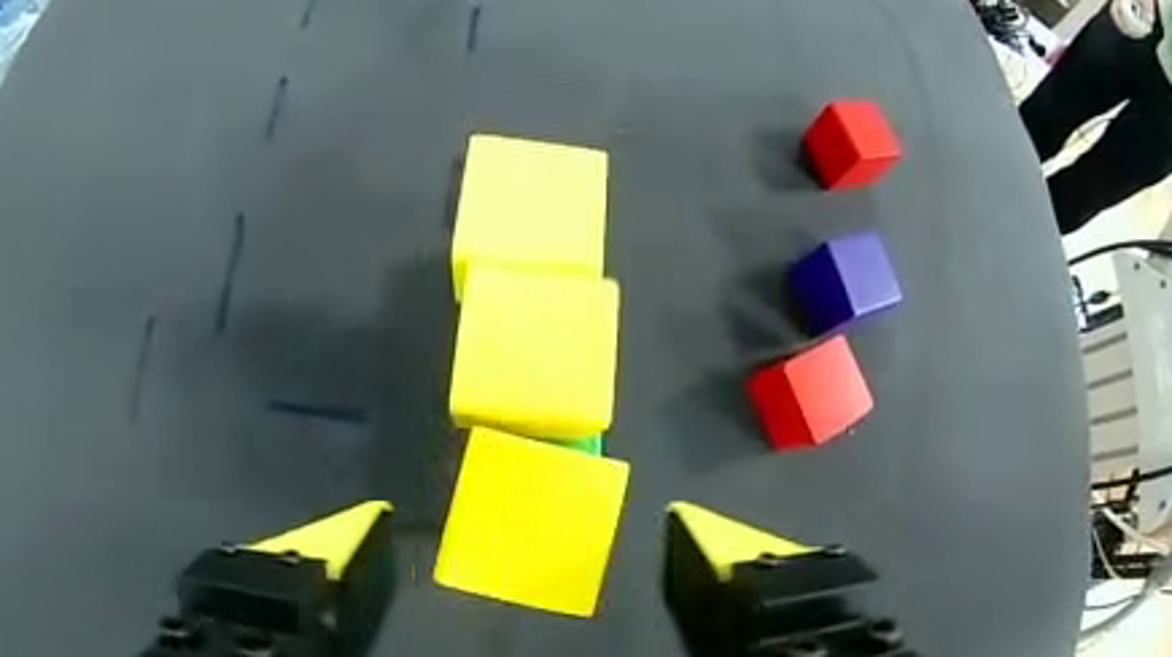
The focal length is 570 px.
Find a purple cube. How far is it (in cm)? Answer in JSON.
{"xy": [844, 284], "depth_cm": 18.5}
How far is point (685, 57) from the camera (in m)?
0.250
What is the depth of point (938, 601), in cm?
17.7
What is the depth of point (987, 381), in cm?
21.2
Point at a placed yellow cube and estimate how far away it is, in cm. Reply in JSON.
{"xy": [534, 351], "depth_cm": 10.7}
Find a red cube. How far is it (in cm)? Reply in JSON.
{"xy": [815, 394], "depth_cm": 17.1}
